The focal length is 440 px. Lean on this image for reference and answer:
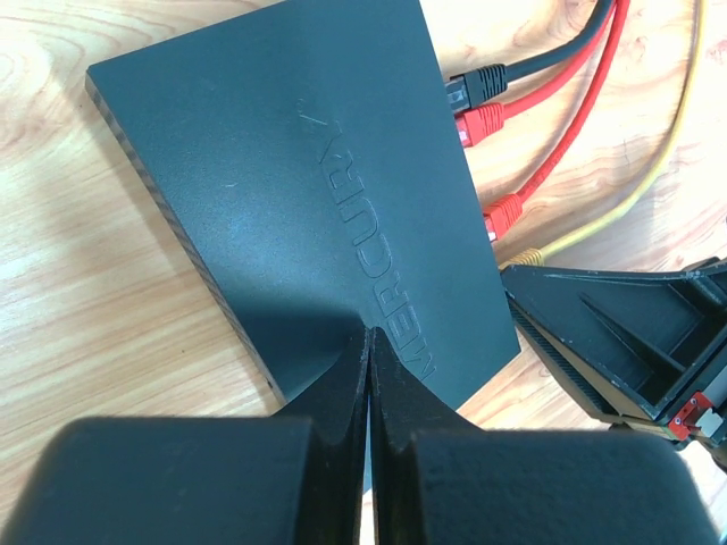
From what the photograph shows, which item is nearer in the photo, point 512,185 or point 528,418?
point 512,185

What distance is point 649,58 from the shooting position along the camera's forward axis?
256 mm

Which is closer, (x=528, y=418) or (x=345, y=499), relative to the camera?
(x=345, y=499)

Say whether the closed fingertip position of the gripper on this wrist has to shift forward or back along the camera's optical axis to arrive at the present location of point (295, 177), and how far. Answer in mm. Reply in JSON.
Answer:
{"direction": "back", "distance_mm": 21}

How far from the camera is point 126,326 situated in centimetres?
13.5

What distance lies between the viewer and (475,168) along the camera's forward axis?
19.9 centimetres

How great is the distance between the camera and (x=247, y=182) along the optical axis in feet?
0.40

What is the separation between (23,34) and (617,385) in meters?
0.22

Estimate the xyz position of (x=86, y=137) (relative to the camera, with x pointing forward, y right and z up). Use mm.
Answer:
(121, -78, 38)

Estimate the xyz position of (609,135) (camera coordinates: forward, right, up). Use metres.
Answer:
(0.249, 0.135, 0.080)

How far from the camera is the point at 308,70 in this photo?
0.12 metres

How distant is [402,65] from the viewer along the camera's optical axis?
0.14 m

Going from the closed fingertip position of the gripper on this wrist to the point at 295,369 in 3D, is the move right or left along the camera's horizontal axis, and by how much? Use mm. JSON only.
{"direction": "left", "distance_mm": 22}

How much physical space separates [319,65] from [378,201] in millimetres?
44

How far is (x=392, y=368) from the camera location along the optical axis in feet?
0.34

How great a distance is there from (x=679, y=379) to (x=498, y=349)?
69 mm

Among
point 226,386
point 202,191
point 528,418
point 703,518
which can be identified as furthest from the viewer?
point 528,418

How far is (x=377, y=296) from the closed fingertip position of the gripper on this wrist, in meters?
0.01

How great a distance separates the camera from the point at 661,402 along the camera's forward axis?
16.8cm

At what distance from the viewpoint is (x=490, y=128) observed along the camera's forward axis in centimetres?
17.9

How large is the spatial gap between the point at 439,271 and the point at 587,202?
0.14m

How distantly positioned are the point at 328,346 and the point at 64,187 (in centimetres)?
8.8

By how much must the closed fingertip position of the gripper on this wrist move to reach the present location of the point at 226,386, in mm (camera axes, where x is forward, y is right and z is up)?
(7, -50, -19)

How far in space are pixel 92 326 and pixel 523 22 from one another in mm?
211

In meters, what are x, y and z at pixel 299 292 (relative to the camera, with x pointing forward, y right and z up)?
(0.136, -0.022, -0.005)

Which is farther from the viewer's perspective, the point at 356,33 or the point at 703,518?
the point at 356,33

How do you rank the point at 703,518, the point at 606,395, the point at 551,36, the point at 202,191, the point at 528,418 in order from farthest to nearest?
the point at 528,418 > the point at 551,36 > the point at 606,395 > the point at 202,191 > the point at 703,518
